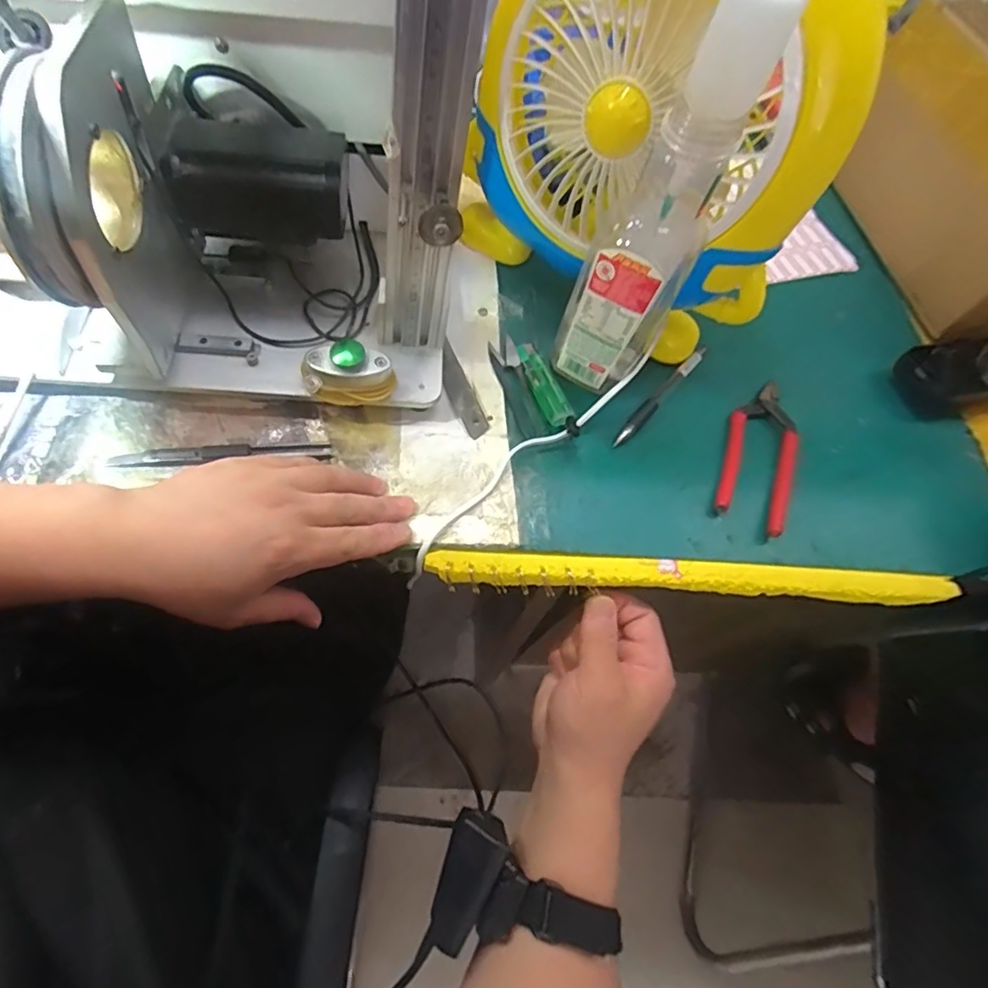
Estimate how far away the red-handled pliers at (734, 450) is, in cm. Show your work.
Opposite edges: (770, 381), (775, 538)
Real span across the line of sight ≈ 11.3 cm
Span in the image = √((775 − 770)² + (538 − 381)²) = 157 px
Focal length ≈ 580 px
Depth = focal length × real span / span in the image = 580 × 11.3 / 157 = 41.7 cm
